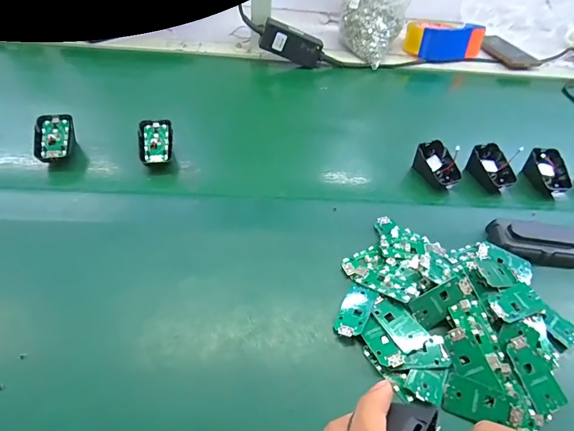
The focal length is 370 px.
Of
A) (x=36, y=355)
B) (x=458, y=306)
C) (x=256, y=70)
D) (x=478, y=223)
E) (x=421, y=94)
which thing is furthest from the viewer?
(x=421, y=94)

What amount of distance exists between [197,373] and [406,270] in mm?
235

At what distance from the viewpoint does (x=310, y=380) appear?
0.342m

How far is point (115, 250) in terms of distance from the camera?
0.415 meters

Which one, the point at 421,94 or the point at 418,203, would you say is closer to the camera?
the point at 418,203

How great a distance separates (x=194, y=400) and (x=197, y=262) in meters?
0.145

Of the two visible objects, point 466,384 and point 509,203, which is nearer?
point 466,384

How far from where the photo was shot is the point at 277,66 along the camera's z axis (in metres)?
0.759

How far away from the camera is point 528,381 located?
339 mm

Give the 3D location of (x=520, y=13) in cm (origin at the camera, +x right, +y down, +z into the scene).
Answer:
(60.3, -52.1, 96.3)

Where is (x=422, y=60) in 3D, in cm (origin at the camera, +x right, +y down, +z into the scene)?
(28.7, -32.7, 79.1)

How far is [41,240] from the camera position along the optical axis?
1.324ft

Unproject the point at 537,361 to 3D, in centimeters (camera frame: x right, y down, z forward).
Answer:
(23.1, 13.5, 34.6)

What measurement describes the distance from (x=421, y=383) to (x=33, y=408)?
0.327 metres

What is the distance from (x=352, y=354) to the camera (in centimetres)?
35.6

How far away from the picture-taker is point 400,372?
1.136ft

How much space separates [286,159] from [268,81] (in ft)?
0.536

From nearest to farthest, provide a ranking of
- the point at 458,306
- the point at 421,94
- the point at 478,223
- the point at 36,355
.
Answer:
the point at 36,355, the point at 458,306, the point at 478,223, the point at 421,94

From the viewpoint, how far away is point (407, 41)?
2.682 feet

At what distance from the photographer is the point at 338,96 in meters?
0.791

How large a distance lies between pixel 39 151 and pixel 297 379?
42.3cm

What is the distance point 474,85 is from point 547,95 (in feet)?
0.482

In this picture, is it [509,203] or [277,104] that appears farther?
[277,104]
